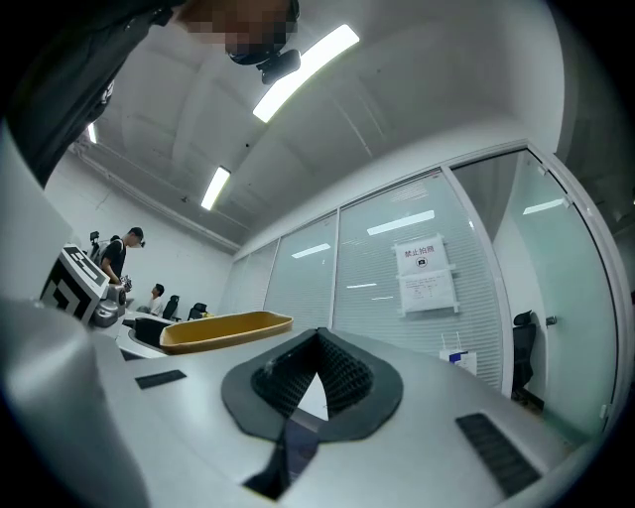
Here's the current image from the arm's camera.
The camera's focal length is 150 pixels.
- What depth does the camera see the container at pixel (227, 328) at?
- 0.7 feet or so.
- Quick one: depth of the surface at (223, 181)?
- Depth: 6.1 feet.
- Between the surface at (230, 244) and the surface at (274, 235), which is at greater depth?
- Looks like the surface at (230, 244).
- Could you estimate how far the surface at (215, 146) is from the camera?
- Somewhere near 6.9 feet.
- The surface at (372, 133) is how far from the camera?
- 5.7 feet.
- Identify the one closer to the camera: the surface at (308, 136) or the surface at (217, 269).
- the surface at (308, 136)
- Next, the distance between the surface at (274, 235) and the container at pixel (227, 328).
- Approximately 7.6 feet.
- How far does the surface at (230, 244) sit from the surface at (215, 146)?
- 7.1 feet or so.
